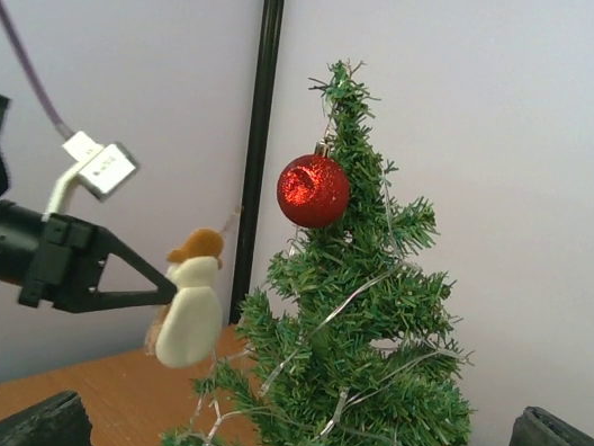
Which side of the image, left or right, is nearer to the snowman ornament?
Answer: left
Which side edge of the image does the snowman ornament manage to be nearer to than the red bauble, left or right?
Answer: left
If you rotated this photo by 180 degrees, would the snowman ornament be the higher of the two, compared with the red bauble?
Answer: yes
